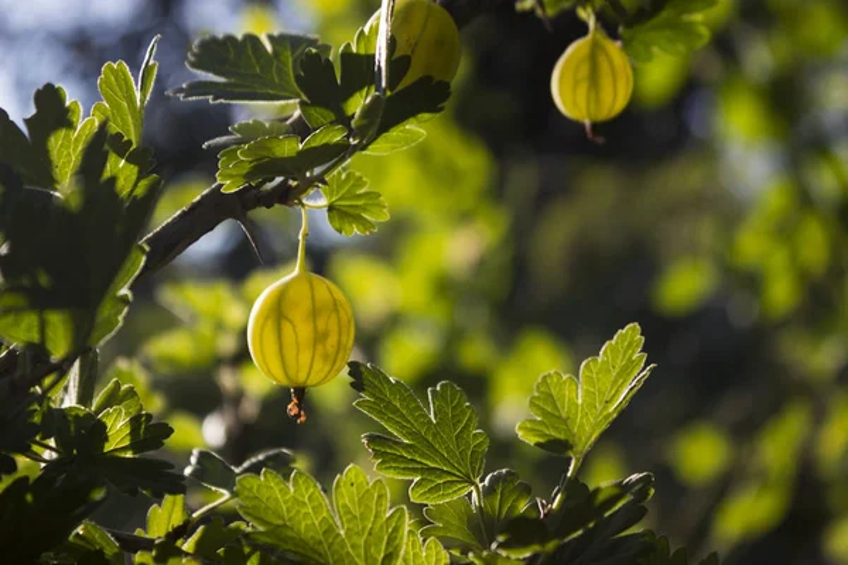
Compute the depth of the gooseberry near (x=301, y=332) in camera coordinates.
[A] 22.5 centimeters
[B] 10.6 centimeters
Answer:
[A] 22.5 centimeters
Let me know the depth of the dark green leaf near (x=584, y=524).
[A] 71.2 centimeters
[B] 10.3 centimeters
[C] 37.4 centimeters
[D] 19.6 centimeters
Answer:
[D] 19.6 centimeters
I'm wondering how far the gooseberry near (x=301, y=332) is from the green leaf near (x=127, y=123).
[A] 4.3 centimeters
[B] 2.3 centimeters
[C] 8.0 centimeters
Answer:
[A] 4.3 centimeters
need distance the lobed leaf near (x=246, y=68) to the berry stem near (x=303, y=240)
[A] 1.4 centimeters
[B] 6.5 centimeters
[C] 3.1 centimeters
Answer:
[C] 3.1 centimeters
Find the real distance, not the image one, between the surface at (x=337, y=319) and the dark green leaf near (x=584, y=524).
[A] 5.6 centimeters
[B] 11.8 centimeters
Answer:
[A] 5.6 centimeters
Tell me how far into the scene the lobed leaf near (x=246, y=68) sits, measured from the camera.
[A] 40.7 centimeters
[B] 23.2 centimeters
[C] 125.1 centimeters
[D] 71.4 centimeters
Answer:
[B] 23.2 centimeters
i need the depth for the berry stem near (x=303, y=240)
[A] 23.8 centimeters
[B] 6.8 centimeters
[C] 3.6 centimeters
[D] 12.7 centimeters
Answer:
[A] 23.8 centimeters
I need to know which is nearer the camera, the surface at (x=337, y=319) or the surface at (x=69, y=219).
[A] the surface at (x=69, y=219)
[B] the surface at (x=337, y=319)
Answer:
[A] the surface at (x=69, y=219)
